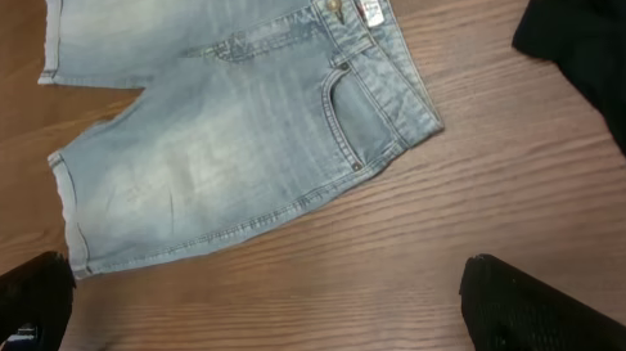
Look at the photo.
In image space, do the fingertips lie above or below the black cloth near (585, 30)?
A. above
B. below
B
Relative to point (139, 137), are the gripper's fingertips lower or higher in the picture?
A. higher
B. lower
B
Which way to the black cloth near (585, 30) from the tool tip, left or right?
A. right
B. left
A
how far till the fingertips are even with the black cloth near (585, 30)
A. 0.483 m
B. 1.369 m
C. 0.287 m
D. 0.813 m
C
